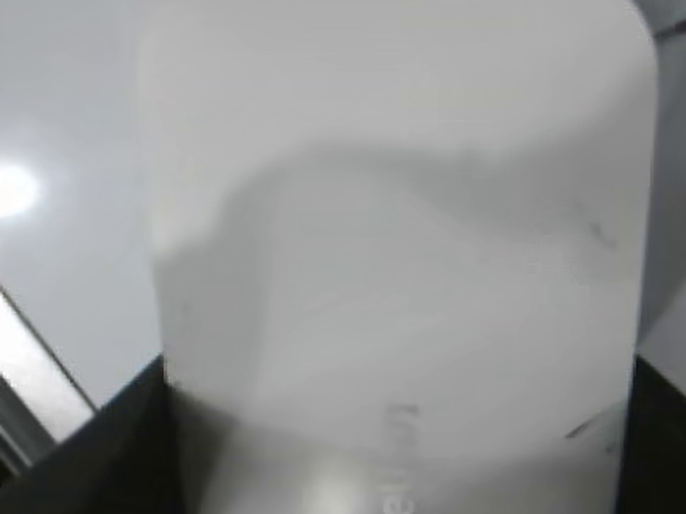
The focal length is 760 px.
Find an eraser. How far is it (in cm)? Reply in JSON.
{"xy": [403, 232], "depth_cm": 9.0}
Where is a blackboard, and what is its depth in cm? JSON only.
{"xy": [41, 59], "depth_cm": 12.5}
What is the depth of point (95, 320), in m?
0.140
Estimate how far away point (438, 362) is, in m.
0.094
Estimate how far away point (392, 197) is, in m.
0.089
